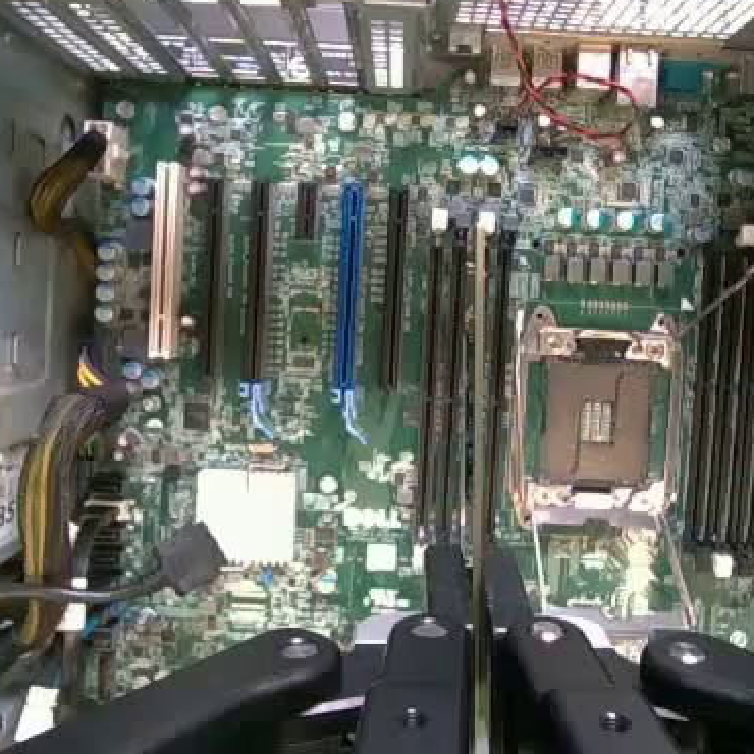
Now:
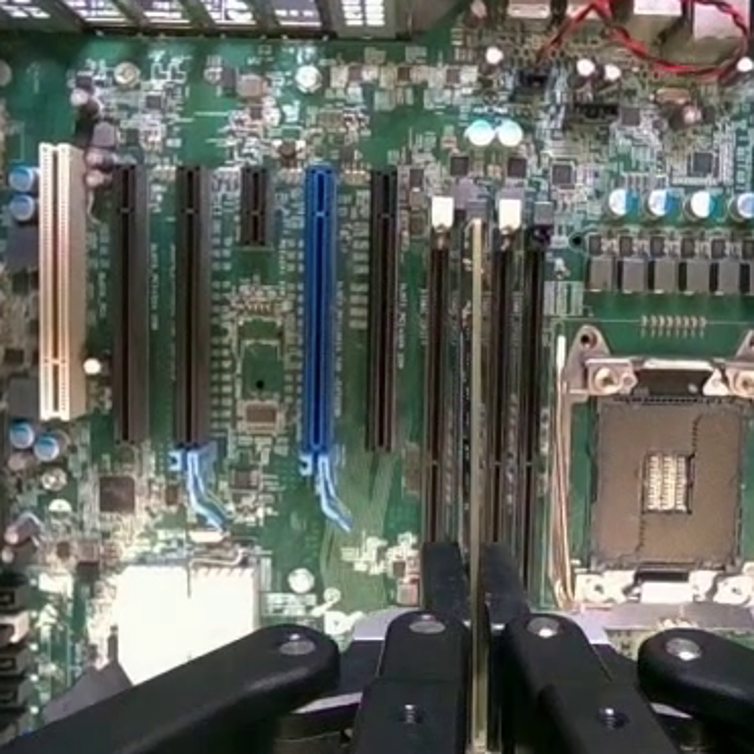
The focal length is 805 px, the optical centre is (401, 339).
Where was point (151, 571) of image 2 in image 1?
[220, 472]
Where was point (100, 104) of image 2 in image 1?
[198, 135]
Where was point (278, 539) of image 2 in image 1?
[312, 453]
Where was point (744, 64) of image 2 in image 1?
[657, 122]
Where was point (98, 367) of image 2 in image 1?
[191, 322]
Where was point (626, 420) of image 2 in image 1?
[568, 375]
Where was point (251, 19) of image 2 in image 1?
[308, 77]
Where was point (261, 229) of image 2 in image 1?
[311, 228]
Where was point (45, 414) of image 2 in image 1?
[152, 354]
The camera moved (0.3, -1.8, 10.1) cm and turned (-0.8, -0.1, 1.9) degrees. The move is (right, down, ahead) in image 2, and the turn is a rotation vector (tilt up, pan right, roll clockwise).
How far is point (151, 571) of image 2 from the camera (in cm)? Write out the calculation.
Match in image 1: (220, 472)
Lens distortion: small
Corrected for the turn = (220, 472) rotated by (0.8, 0.1, -1.9) degrees = (226, 466)
Shift in y = 466 - 571 = -105 px
Pixels from centre = 466 - 339 = 127 px
Depth = (focal length × move down - pixels from centre × move ahead) / shift = (805 × (-1.8) - 127 × 10.1) / (-105) = (-1449 - 1282.7) / (-105) = -2731.7 / (-105) = 26.0 cm
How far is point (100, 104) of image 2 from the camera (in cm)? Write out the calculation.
Match in image 1: (198, 135)
Lens distortion: small
Corrected for the turn = (198, 135) rotated by (0.8, 0.1, -1.9) degrees = (192, 130)
Shift in x = 192 - 100 = 92 px
Pixels from centre = 192 - 401 = -209 px
Depth = (focal length × move right - pixels from centre × move ahead) / shift = (805 × 0.3 - (-209) × 10.1) / 92 = (241.5 - (-2110.9)) / 92 = 2352.4 / 92 = 25.6 cm
